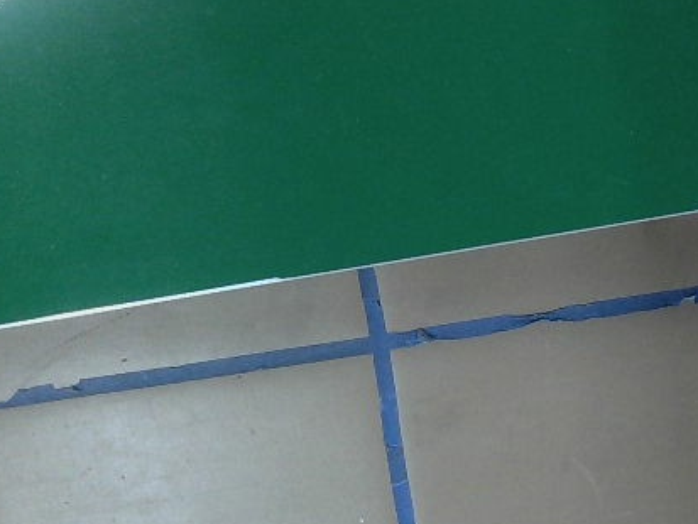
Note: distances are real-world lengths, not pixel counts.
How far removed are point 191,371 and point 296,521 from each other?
10.8 cm

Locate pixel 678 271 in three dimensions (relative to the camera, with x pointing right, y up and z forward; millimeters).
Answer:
(186, -5, 432)

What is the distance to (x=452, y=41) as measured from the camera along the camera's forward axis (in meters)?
0.365

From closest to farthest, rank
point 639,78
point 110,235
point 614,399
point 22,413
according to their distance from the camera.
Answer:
point 639,78, point 110,235, point 614,399, point 22,413

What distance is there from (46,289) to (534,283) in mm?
254

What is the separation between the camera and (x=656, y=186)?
0.358m

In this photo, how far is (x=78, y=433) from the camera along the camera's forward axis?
0.468m

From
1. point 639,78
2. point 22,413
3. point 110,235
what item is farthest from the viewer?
point 22,413

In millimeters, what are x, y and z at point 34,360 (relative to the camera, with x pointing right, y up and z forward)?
(-181, -58, 466)

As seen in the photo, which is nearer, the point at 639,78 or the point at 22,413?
the point at 639,78

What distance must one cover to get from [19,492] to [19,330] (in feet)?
0.320

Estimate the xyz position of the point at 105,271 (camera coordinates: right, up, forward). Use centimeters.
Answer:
(-11.4, -0.5, 38.3)

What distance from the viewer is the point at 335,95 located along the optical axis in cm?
37.1

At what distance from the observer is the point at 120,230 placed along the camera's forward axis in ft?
1.252

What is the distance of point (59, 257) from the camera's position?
0.385m

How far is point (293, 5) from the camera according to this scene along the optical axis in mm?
370

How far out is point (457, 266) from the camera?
442 mm

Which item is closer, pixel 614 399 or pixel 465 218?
pixel 465 218

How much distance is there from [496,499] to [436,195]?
195mm

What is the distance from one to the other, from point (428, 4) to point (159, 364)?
0.247 metres

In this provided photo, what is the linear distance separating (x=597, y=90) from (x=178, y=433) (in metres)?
0.297

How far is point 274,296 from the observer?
0.452m

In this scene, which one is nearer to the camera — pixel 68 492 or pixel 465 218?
pixel 465 218
